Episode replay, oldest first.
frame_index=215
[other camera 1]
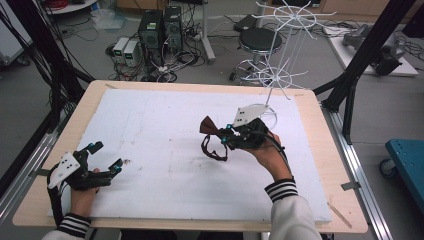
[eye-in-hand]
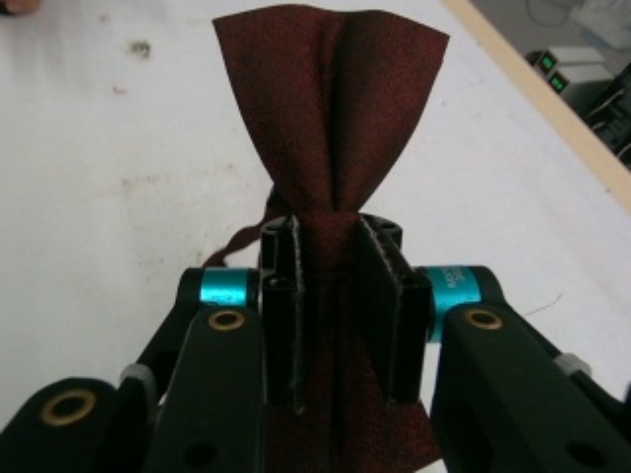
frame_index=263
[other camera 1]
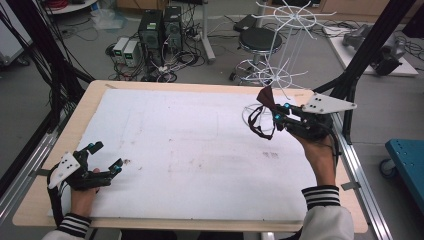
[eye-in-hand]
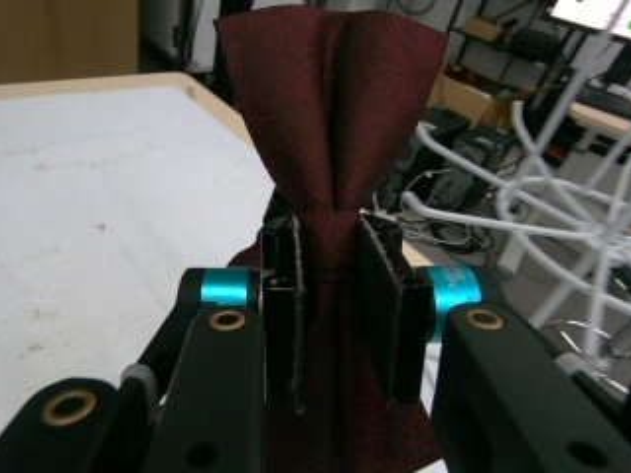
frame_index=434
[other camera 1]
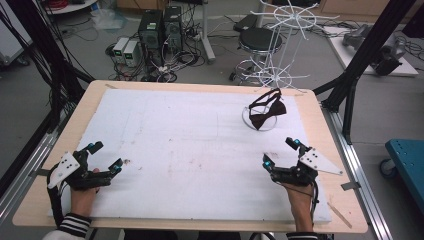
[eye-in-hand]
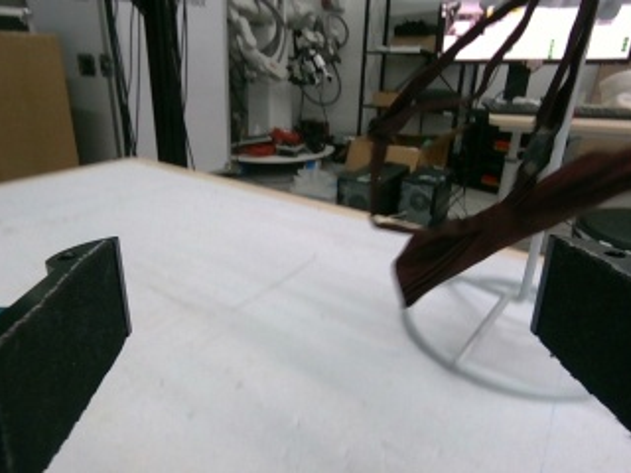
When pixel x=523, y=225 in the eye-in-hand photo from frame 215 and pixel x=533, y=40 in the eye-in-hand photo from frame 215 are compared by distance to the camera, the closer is pixel x=523, y=225 in the eye-in-hand photo from frame 215.
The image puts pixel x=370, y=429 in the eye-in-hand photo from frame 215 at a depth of 9.8 centimetres.
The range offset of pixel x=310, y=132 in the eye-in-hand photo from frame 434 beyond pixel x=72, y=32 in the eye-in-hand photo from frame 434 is 133.5 centimetres.
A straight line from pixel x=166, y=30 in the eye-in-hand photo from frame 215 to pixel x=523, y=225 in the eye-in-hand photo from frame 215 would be 33.3 centimetres long.
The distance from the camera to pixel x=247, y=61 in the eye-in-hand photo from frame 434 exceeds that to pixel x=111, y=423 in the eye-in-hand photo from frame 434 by 255.3 centimetres.
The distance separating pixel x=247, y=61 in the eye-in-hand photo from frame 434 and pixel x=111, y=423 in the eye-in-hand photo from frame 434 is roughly 285.6 centimetres.
